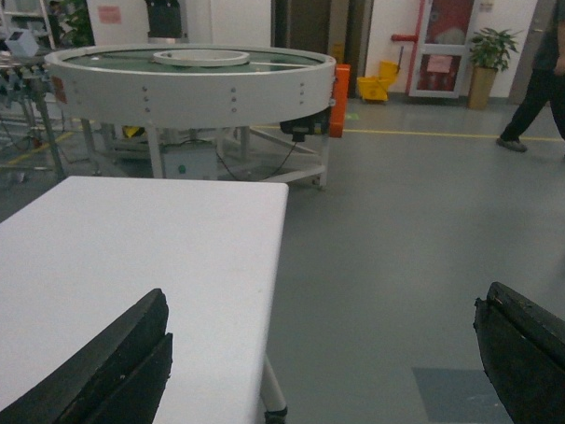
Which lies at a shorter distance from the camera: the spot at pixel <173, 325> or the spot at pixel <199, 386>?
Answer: the spot at pixel <199, 386>
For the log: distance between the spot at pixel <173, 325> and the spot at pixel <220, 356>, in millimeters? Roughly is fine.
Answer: about 79 millimeters
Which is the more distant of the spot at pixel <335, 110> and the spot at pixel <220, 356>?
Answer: the spot at pixel <335, 110>
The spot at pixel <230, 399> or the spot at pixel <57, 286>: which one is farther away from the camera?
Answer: the spot at pixel <57, 286>
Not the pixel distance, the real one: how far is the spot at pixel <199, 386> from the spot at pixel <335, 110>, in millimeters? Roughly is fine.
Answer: about 2104 millimeters
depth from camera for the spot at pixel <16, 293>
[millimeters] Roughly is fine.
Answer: about 507 millimeters
